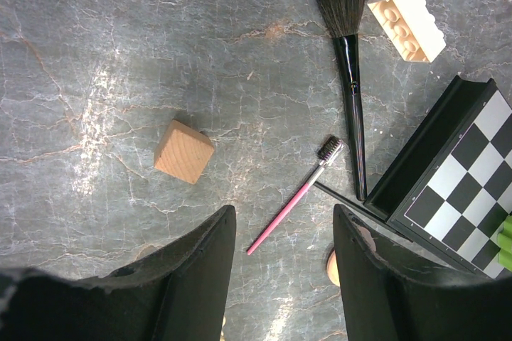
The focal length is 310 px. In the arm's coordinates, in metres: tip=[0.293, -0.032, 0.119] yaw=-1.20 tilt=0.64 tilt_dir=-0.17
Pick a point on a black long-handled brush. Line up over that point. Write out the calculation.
Black long-handled brush: pixel (341, 28)
Spot straight below the gripper: (234, 152)
Gap right in the picture ≈ 0.084 m
Gap up in the picture ≈ 0.091 m
Picture right, in the arm's axes = (cos(yaw), sin(yaw)) = (cos(-1.20), sin(-1.20)) = (0.362, -0.932)
Picture up, in the arm's axes = (-sin(yaw), cos(yaw)) = (0.932, 0.362)
Move = gap right * picture right + gap up * picture up = 0.084 * (0.362, -0.932) + 0.091 * (0.932, 0.362) = (0.115, -0.045) m
New position = tip + move = (0.293, -0.032) + (0.115, -0.045) = (0.408, -0.077) m
Distance to move = sqrt(0.115^2 + (-0.045)^2) = 0.123 m
Lined up before the move (within 0.02 m)? 0.123 >= 0.02, so no
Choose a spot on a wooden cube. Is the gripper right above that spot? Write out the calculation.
Wooden cube: pixel (185, 148)
Spot straight below the gripper: (234, 152)
Gap right in the picture ≈ -0.038 m
Gap up in the picture ≈ 0.015 m
Picture right, in the arm's axes = (cos(yaw), sin(yaw)) = (cos(-1.20), sin(-1.20)) = (0.362, -0.932)
Picture up, in the arm's axes = (-sin(yaw), cos(yaw)) = (0.932, 0.362)
Move = gap right * picture right + gap up * picture up = -0.038 * (0.362, -0.932) + 0.015 * (0.932, 0.362) = (0.000, 0.041) m
New position = tip + move = (0.293, -0.032) + (0.000, 0.041) = (0.293, 0.009) m
Distance to move = sqrt(0.000^2 + 0.041^2) = 0.041 m
Lined up (within 0.02 m)? 0.041 >= 0.02, so no
